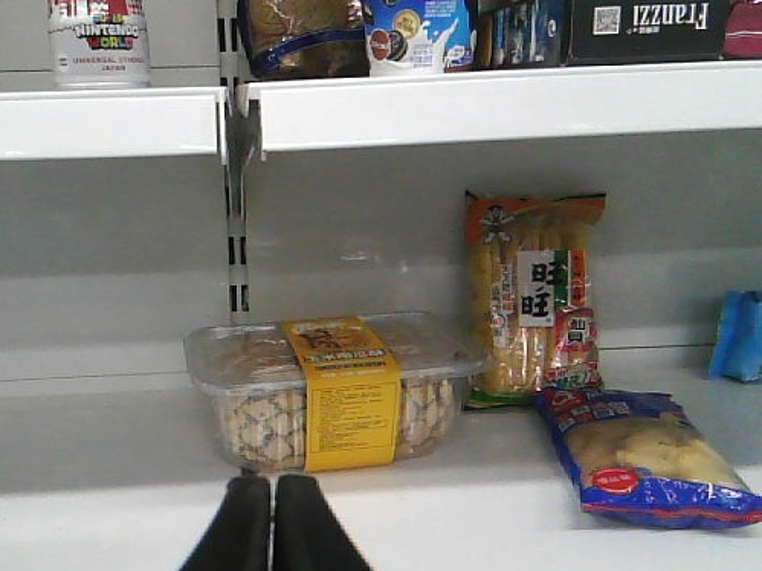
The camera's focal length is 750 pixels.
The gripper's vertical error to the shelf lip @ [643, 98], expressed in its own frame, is 0.054 metres up.
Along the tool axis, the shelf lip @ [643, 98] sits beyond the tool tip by 0.266 metres.
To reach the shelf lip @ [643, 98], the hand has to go right.
